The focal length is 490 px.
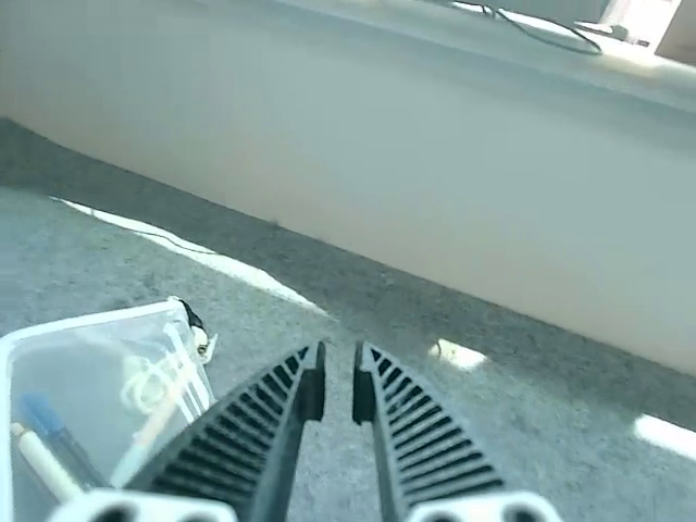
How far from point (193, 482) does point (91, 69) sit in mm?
603

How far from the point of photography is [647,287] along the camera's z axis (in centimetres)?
45.0

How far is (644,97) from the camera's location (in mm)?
360

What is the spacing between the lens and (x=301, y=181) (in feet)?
1.737

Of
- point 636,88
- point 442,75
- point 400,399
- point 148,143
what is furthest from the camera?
point 148,143

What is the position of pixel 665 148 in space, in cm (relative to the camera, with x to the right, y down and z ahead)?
(24.1, -9.0, 39.0)

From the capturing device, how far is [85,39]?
0.540m

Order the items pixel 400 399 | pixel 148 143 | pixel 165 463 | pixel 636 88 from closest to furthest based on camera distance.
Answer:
pixel 165 463
pixel 400 399
pixel 636 88
pixel 148 143

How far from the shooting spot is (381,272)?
0.521m

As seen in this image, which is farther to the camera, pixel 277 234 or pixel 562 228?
pixel 277 234

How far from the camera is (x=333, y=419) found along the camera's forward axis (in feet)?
1.137

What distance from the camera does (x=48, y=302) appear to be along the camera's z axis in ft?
1.277

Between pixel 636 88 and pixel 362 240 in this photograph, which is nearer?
pixel 636 88

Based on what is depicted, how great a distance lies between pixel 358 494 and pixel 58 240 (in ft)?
1.187

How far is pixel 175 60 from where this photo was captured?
0.512 meters

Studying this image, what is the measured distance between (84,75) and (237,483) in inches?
24.29

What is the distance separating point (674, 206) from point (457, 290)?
209 millimetres

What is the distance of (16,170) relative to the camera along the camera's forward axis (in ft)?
1.817

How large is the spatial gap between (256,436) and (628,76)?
37.6cm

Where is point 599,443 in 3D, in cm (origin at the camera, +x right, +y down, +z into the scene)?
(18.4, 14.0, 37.9)

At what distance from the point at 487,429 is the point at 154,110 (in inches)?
18.74

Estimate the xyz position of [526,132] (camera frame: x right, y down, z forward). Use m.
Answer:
(0.143, -0.111, 0.423)
